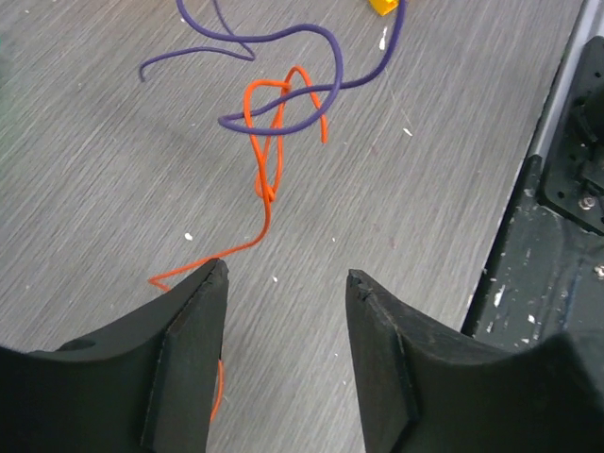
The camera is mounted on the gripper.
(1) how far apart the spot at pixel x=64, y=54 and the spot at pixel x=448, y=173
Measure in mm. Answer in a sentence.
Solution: The actual distance between the spot at pixel x=64, y=54 and the spot at pixel x=448, y=173 is close to 295 millimetres.
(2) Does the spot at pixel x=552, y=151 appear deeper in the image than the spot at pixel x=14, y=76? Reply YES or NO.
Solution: YES
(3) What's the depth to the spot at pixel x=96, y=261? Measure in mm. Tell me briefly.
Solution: The spot at pixel x=96, y=261 sits 245 millimetres from the camera.
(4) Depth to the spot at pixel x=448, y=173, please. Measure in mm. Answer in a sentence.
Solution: In camera coordinates, the spot at pixel x=448, y=173 has a depth of 320 millimetres.
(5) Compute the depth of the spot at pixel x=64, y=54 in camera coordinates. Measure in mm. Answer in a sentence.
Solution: The z-distance from the camera to the spot at pixel x=64, y=54 is 281 millimetres.
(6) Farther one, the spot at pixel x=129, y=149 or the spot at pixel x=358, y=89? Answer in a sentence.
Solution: Of the spot at pixel x=129, y=149 and the spot at pixel x=358, y=89, the camera is farther from the spot at pixel x=358, y=89.
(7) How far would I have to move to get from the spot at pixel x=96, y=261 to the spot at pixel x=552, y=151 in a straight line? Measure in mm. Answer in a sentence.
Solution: The spot at pixel x=96, y=261 and the spot at pixel x=552, y=151 sit about 358 millimetres from each other.
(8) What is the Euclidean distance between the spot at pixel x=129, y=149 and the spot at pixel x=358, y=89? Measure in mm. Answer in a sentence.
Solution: Going straight from the spot at pixel x=129, y=149 to the spot at pixel x=358, y=89 covers 179 millimetres.
